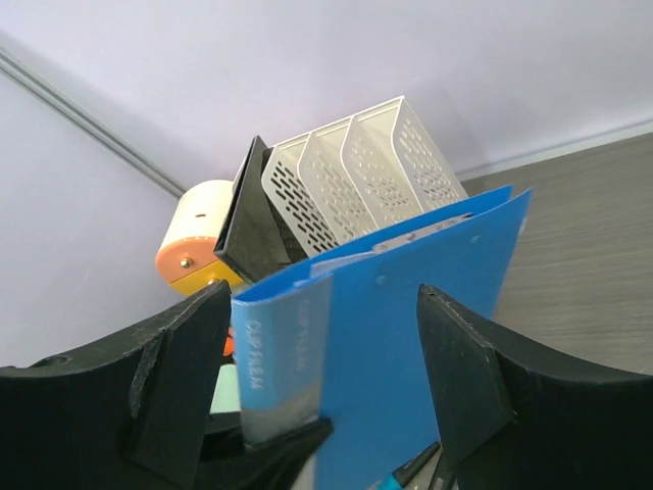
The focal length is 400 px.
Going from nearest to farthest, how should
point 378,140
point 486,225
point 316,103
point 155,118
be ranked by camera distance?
point 486,225 → point 378,140 → point 316,103 → point 155,118

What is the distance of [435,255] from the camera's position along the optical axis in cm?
25.0

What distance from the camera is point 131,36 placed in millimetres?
688

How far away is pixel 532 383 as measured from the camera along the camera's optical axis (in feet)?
0.214

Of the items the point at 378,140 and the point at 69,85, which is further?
the point at 69,85

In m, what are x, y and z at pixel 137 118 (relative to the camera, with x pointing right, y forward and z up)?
(-0.416, 0.865, 0.274)

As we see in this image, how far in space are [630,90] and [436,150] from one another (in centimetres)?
29.5

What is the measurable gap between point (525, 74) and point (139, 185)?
852 mm

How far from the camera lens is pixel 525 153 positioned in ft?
2.283

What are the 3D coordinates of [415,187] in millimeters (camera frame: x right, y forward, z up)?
(112, 510, 73)

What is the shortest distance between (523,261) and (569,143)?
0.755 feet

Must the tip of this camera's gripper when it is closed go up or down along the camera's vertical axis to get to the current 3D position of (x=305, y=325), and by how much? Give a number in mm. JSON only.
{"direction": "down", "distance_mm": 26}

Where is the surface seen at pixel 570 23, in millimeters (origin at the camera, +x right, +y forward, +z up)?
(317, 515, 287)

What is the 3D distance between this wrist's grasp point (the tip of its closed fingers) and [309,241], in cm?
55.4

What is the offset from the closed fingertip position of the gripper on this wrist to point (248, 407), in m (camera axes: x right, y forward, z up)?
(-0.044, 0.086, -0.079)

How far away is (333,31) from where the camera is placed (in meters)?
0.598

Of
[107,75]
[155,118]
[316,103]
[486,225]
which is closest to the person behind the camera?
[486,225]

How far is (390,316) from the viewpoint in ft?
0.853

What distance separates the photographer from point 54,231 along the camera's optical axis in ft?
2.667

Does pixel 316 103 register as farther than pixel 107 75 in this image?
No

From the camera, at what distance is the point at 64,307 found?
807mm

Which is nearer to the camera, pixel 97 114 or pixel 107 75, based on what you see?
pixel 107 75

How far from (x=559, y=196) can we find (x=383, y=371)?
48.1cm

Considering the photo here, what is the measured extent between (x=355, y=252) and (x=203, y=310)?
5.40 inches

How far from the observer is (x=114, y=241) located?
0.904m

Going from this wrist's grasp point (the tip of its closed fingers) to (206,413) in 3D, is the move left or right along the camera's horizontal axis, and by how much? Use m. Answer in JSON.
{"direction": "left", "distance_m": 0.035}
